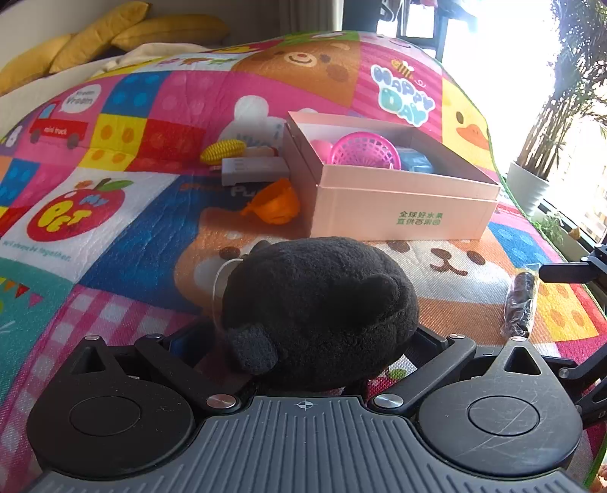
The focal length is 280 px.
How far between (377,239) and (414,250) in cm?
3.6

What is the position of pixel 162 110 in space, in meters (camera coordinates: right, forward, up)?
(-0.204, 0.339, 0.202)

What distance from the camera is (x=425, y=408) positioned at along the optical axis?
55 millimetres

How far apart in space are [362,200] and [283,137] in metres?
0.19

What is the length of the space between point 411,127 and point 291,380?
402 millimetres

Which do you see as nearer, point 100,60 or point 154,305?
point 154,305

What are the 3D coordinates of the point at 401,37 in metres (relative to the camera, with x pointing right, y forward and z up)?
(1.058, 2.287, 2.287)

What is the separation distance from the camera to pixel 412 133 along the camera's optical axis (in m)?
0.38

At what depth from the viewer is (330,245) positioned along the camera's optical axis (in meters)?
0.11

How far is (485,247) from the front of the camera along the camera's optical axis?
0.862 feet

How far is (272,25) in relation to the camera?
0.79 m

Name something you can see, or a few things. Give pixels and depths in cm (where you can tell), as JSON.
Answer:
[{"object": "open pink box", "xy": [402, 216], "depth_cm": 23.3}, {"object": "roll", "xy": [520, 300]}, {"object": "black plush toy", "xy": [319, 311], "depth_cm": 9.4}, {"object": "white stick-shaped box", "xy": [254, 171], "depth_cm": 30.2}, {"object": "yellow corn toy", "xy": [224, 151], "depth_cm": 33.4}, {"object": "pink basket", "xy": [364, 152], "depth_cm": 30.3}]

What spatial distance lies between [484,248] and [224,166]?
30.2 centimetres

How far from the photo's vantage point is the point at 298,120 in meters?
0.35

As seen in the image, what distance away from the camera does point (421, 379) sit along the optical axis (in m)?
0.07

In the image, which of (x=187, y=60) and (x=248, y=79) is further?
(x=187, y=60)

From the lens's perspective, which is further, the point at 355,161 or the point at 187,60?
the point at 187,60

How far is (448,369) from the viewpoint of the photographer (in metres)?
0.07
